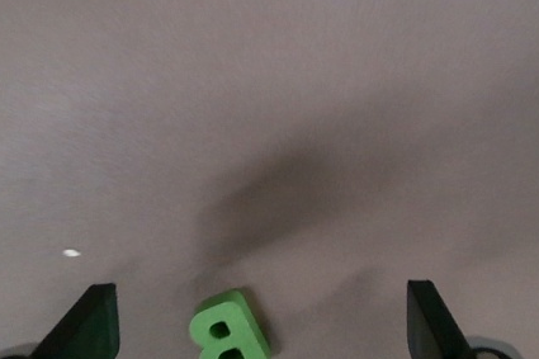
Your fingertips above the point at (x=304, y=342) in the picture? Yes.
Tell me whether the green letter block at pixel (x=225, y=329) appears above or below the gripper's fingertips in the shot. Below.
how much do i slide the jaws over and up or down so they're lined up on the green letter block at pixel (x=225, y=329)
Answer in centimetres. Left 1.5 cm, down 2.4 cm.
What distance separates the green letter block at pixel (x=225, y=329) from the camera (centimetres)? Approx. 18.3 cm.
